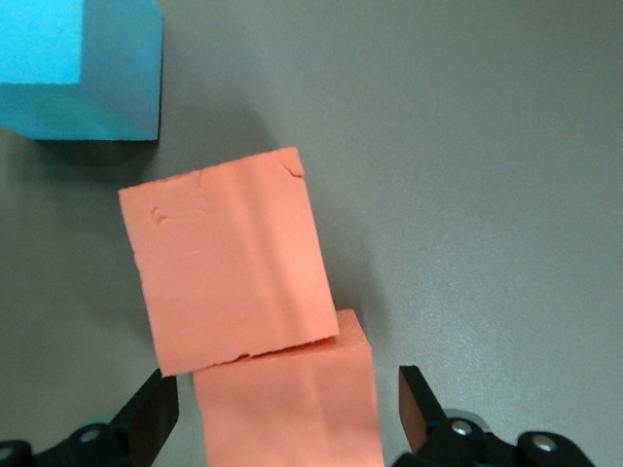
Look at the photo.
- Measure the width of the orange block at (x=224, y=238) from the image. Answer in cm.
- 5.6 centimeters.
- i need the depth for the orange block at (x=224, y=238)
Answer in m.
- 0.118 meters.
